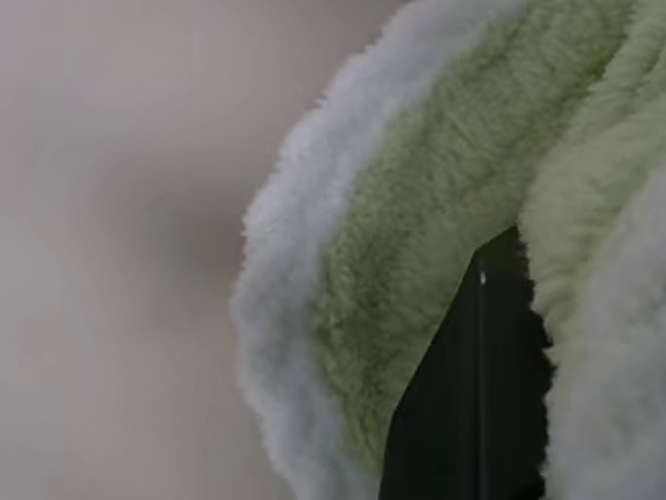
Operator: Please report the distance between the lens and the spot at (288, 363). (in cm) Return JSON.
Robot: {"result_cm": 9.0}
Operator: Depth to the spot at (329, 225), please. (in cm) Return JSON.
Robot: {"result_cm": 9.1}
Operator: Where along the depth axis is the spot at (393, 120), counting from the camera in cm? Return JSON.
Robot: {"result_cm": 9.2}
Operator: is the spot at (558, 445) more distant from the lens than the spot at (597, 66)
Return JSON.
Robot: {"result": false}
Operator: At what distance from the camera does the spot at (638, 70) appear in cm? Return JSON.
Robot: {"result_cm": 8.2}
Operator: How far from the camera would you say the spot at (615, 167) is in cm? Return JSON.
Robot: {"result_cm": 7.3}
